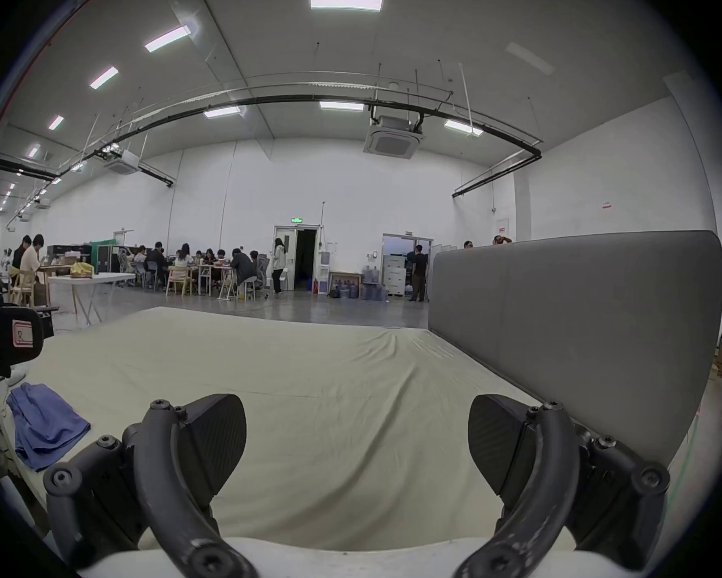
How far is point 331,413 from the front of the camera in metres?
0.52

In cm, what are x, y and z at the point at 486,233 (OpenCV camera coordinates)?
(470.7, -209.5, 768.8)

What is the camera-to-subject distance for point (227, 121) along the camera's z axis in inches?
202.59

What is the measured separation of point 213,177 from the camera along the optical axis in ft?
21.19

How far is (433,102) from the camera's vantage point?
4181 millimetres

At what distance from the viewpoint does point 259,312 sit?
12.981 feet

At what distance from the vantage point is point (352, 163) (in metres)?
6.97

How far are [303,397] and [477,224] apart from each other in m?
8.77

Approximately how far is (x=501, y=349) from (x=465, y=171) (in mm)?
8760

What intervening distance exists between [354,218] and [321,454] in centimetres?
728.8

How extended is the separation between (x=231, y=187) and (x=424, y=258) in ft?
23.14

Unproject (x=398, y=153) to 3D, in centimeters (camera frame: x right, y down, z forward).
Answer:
(78.3, -276.6, 417.3)

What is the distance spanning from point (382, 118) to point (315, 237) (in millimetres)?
4420

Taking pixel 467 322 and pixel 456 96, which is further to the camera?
pixel 456 96

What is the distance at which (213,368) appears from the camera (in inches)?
25.54

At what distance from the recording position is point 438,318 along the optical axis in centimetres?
133.8

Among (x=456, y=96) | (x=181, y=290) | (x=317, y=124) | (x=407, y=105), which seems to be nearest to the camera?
(x=407, y=105)

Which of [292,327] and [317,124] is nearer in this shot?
[292,327]

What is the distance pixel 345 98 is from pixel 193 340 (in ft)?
13.46

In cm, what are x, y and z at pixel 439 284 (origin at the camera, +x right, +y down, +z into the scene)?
(47.7, -2.7, 134.7)

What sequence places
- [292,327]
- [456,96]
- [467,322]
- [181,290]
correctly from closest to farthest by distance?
1. [467,322]
2. [292,327]
3. [456,96]
4. [181,290]

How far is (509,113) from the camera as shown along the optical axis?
156.19 inches

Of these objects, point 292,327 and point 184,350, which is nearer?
point 184,350
